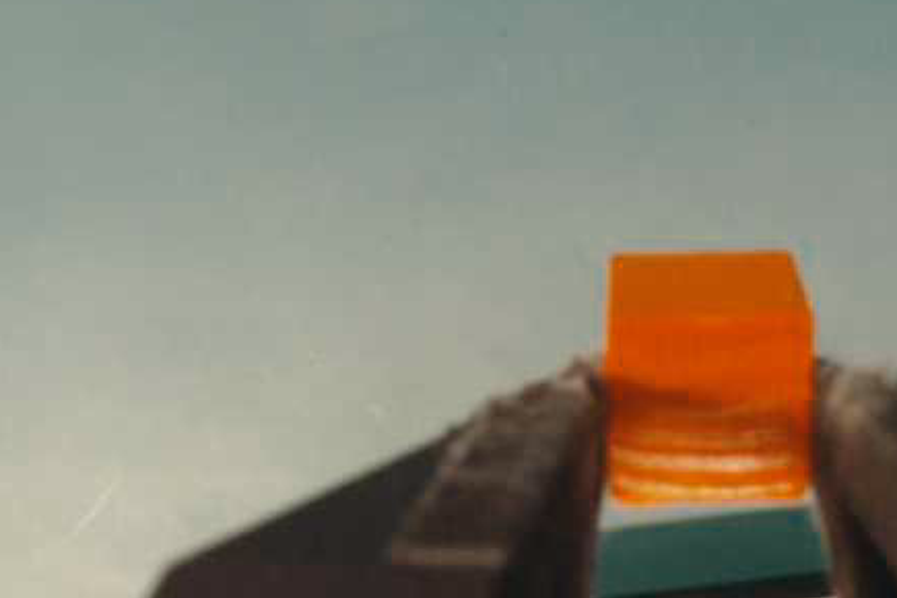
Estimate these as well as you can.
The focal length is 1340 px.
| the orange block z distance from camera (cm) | 14 |
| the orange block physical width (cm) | 2 |
